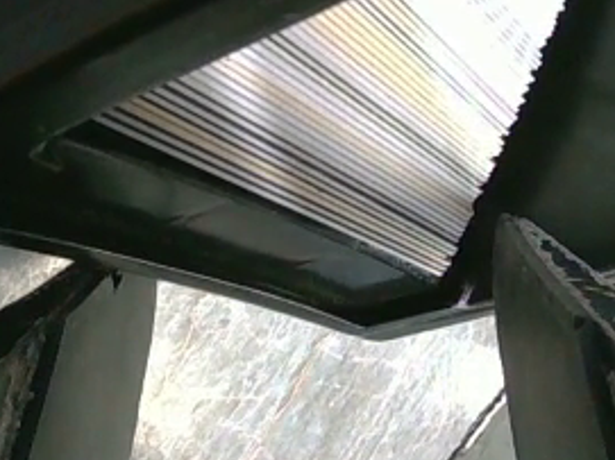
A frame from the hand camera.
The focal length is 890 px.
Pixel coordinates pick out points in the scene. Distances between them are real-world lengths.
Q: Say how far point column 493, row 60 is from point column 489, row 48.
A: 0.1 in
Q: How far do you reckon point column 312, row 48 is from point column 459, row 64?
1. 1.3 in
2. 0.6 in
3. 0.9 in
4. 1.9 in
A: 1. 1.3 in
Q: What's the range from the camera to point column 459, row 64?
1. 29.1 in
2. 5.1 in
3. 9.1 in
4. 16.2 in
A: 2. 5.1 in
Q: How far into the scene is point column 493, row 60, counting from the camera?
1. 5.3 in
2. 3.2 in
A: 1. 5.3 in
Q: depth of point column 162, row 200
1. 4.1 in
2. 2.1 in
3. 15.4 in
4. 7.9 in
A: 1. 4.1 in
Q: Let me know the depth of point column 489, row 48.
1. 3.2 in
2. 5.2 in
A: 2. 5.2 in
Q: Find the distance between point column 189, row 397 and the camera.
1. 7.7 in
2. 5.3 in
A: 1. 7.7 in
